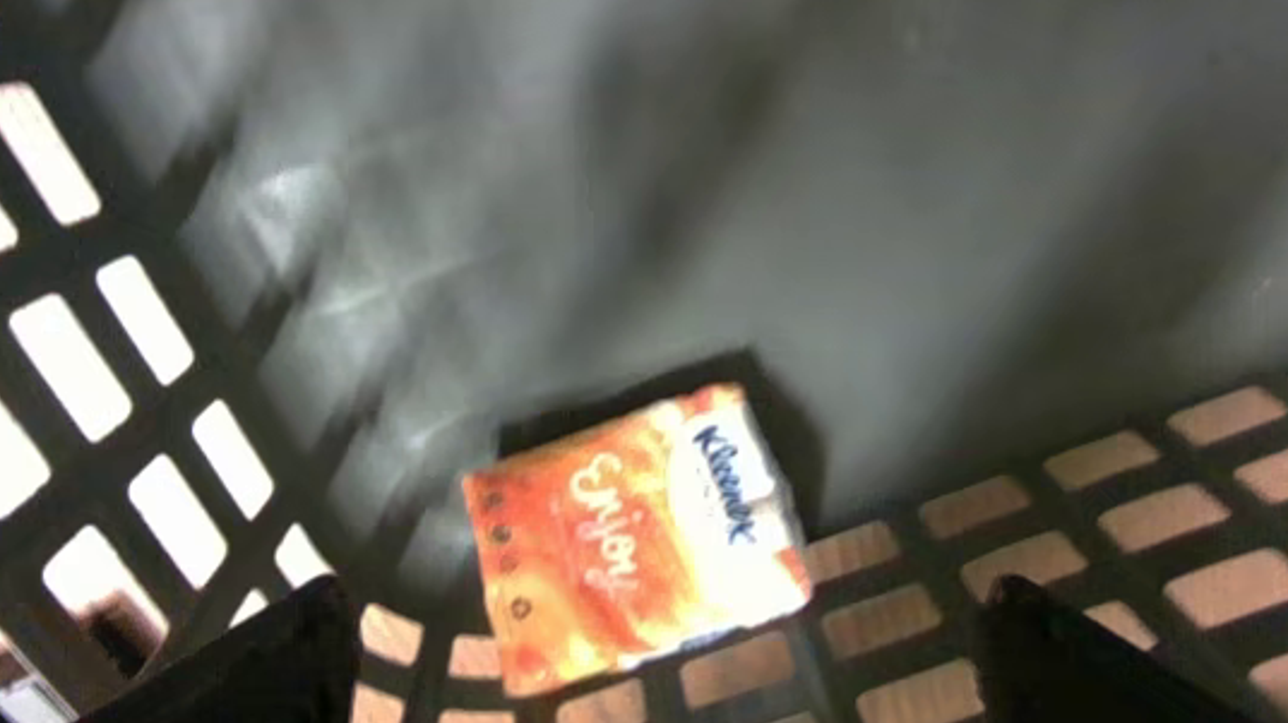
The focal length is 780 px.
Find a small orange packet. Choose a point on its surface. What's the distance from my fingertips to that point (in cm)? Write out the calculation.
Where the fingertips would meet: pixel (654, 620), depth ≈ 9.5 cm
Small orange packet: pixel (637, 527), depth ≈ 18.5 cm
Forward = object depth - fingertip depth = 18.5 - 9.5 = 9.0 cm
Right of the fingertips ≈ -0.5 cm
Down from the fingertips ≈ 0.9 cm
Distance = sqrt(forward^2 + right^2 + down^2) = sqrt(9.0^2 + (-0.5)^2 + 0.9^2) = 9.1 cm
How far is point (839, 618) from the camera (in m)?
0.185
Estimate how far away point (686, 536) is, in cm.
18.2
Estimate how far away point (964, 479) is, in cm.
21.3
